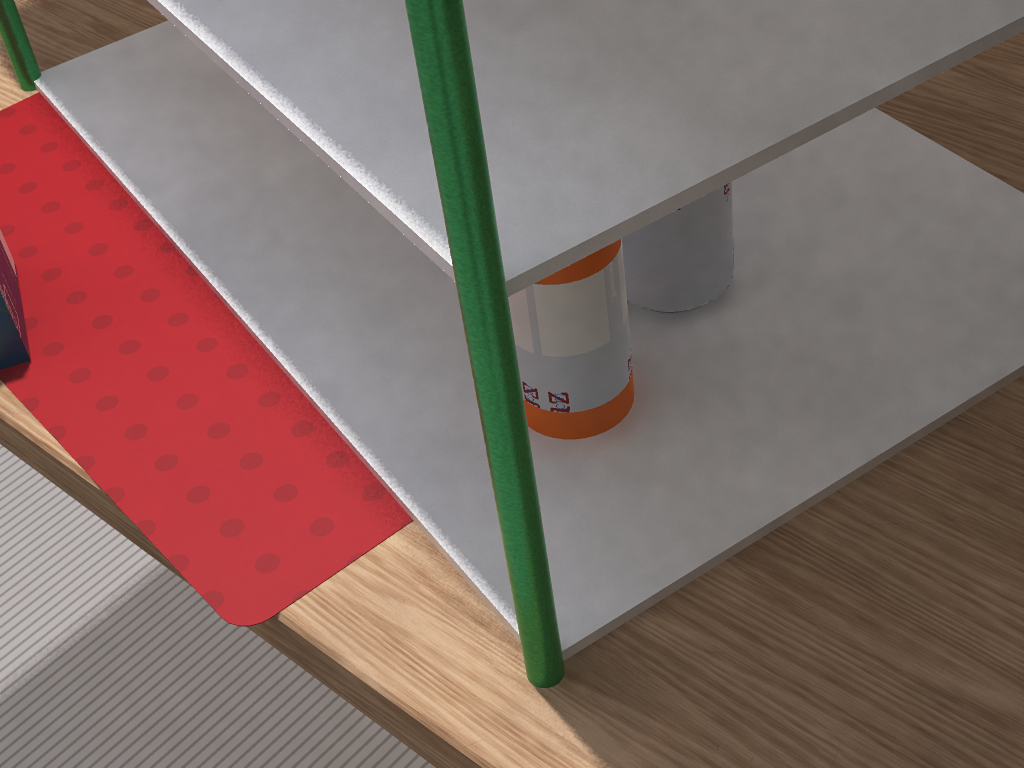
Taking depth into account, the spot at pixel <341, 346> and the spot at pixel <535, 344> are 121 millimetres apart.
The direct distance between the spot at pixel <214, 113> and the spot at pixel <432, 70> works out to 477 millimetres.
Out of the spot at pixel <807, 57> and the spot at pixel <432, 70>, closest to the camera is the spot at pixel <432, 70>.
The nearer to the camera, of the spot at pixel <535, 344> and the spot at pixel <214, 113>, is the spot at pixel <535, 344>.
The straight-line distance between the spot at pixel <486, 94> and the spot at pixel <727, 344> is 192 millimetres.
The spot at pixel <727, 344> lies at roughly 635 millimetres from the camera.
Weighing the spot at pixel <341, 346> against the spot at pixel <486, 94> for camera distance, the nearer is the spot at pixel <486, 94>.
